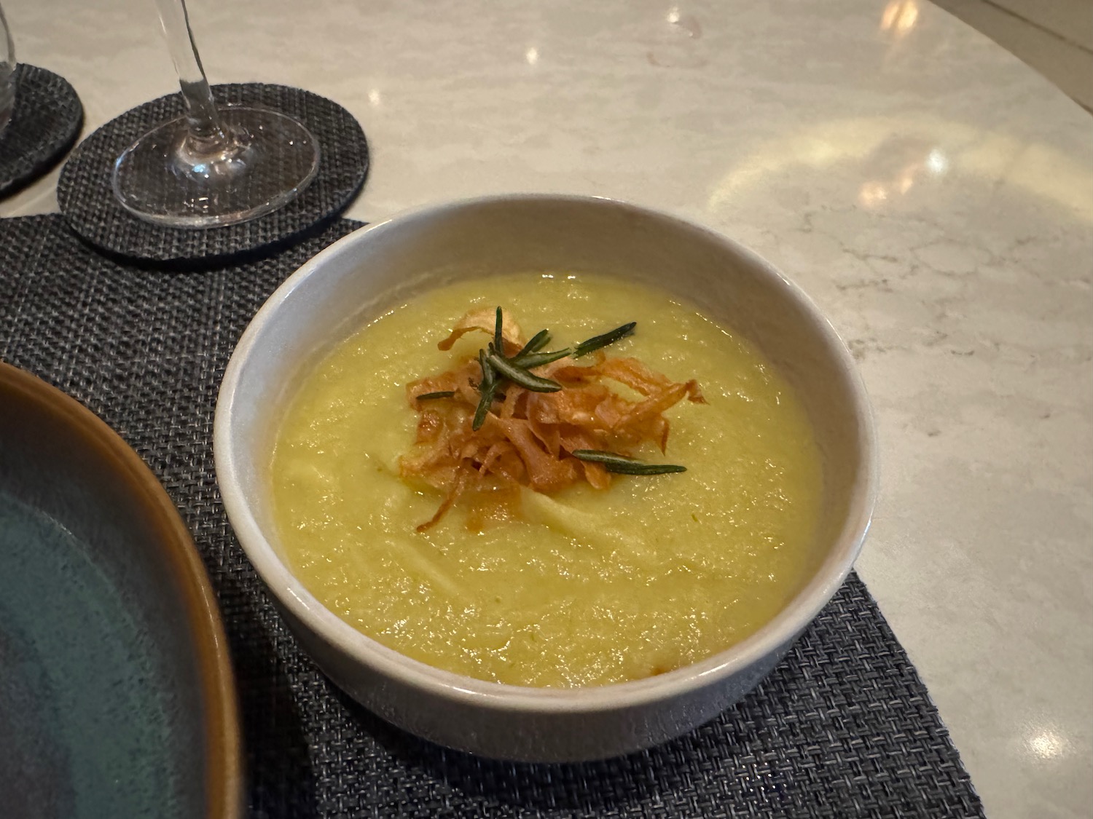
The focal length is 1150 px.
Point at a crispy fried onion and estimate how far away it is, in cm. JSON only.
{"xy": [531, 426], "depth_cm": 26.6}
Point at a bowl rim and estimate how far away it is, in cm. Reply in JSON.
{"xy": [503, 690], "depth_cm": 20.3}
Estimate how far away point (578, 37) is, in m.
0.484
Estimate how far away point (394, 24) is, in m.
0.490
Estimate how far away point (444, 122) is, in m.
0.435
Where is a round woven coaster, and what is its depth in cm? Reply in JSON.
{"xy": [218, 240], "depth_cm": 36.5}
